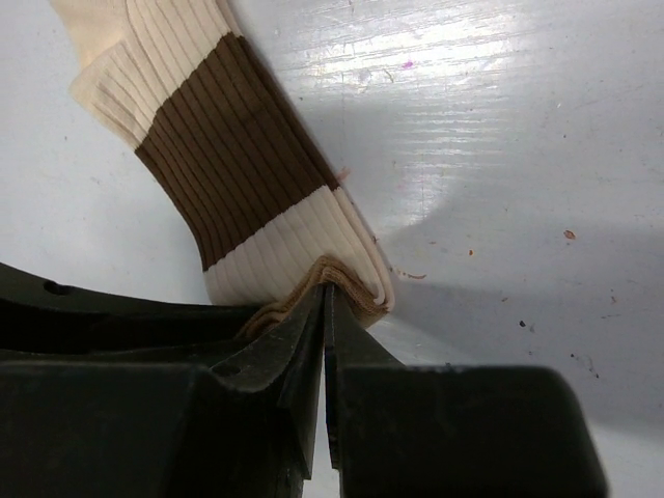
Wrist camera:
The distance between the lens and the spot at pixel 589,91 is 99 mm.
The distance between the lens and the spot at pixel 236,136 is 156 mm.
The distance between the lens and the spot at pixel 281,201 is 154 mm.
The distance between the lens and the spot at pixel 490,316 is 131 mm.
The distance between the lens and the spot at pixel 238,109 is 152 mm.
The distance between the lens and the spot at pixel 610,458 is 125 mm.
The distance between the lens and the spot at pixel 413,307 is 145 mm.
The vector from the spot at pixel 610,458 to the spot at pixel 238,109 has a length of 171 mm.
